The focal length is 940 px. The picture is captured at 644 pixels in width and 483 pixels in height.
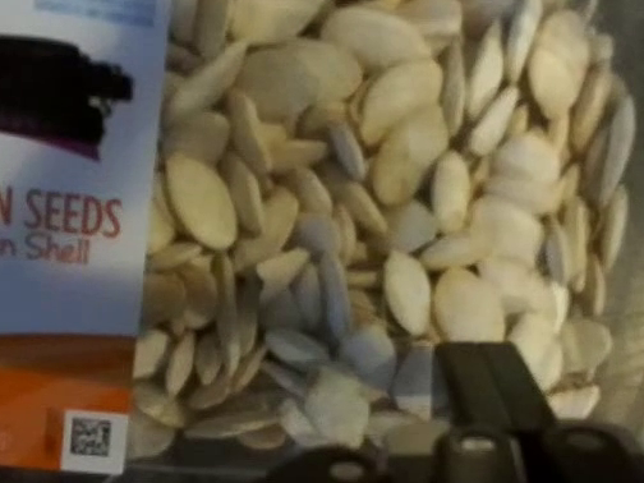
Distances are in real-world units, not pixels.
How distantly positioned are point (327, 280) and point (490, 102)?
2.02 inches

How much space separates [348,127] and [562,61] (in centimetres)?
4.9

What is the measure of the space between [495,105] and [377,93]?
0.084 feet

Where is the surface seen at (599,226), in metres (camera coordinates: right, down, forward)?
(0.064, -0.003, 0.218)

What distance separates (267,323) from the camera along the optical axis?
201mm

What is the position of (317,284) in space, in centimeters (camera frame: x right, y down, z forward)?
(-0.1, 0.9, 19.9)

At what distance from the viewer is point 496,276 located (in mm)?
207

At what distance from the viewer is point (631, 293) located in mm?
228

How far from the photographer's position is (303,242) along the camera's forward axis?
0.650 feet

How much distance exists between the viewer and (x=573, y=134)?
21.0 cm

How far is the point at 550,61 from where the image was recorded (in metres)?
0.204

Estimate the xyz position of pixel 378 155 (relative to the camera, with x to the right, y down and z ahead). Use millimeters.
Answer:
(12, -18, 199)

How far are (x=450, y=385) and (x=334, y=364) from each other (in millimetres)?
55

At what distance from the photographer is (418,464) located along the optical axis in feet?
0.429

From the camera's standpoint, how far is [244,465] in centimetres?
21.8

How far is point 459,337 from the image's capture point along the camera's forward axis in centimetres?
20.4
